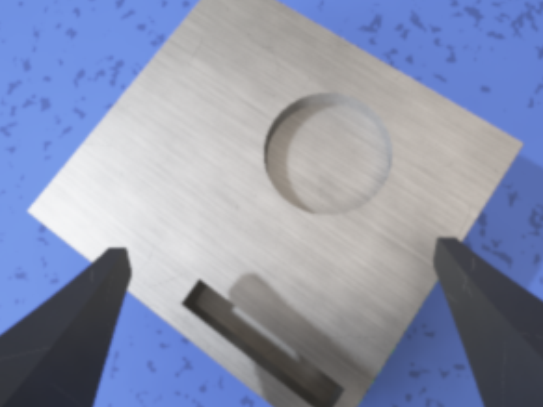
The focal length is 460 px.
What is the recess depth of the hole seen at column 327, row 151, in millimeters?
11 mm
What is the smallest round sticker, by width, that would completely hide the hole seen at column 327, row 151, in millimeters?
51 mm
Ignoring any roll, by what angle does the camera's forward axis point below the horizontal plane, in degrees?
77°
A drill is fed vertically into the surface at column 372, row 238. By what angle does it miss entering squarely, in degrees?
0°
